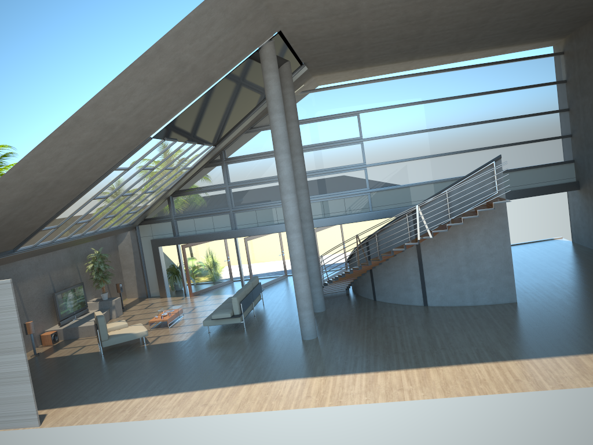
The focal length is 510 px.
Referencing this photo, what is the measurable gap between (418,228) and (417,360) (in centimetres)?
325

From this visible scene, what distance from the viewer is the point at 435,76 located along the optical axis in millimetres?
17560

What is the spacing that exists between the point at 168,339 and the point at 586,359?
390 inches

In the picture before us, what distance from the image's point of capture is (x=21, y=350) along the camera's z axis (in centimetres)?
927

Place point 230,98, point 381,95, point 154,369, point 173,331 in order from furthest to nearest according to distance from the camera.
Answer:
1. point 381,95
2. point 173,331
3. point 230,98
4. point 154,369

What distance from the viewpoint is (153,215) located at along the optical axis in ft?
64.7

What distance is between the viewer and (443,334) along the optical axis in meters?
11.1

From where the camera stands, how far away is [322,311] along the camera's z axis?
14401mm

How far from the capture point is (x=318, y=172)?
58.8 ft

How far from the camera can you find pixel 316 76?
17525mm

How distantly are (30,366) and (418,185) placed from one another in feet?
42.6

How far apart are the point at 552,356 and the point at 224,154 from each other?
12739 mm

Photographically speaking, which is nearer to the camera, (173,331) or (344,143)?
(173,331)

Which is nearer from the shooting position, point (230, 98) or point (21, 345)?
point (21, 345)

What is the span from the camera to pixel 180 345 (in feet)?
43.1

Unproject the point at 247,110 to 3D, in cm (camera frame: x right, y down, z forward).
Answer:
(-149, -341, 1563)

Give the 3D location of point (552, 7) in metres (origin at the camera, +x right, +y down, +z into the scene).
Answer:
(6.52, -5.46, 13.06)

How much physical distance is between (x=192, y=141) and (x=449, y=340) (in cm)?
874

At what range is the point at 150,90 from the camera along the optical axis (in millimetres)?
9768

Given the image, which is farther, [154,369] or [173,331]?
[173,331]

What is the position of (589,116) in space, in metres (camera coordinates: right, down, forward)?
(9.22, -3.32, 16.15)

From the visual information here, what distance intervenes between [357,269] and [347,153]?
5871 mm

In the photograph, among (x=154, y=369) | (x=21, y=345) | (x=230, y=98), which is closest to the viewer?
(x=21, y=345)
